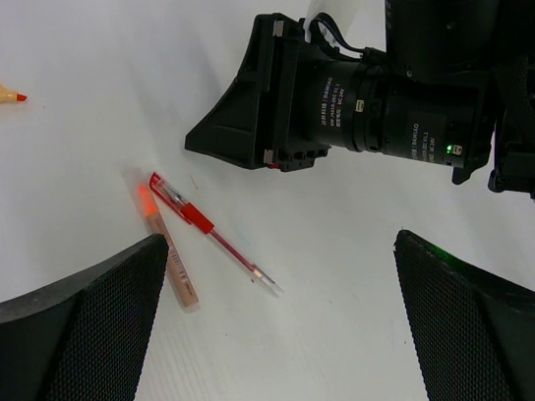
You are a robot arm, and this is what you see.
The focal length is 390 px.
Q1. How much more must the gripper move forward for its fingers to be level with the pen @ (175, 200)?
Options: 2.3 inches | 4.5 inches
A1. 4.5 inches

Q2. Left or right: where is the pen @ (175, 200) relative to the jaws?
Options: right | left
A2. left

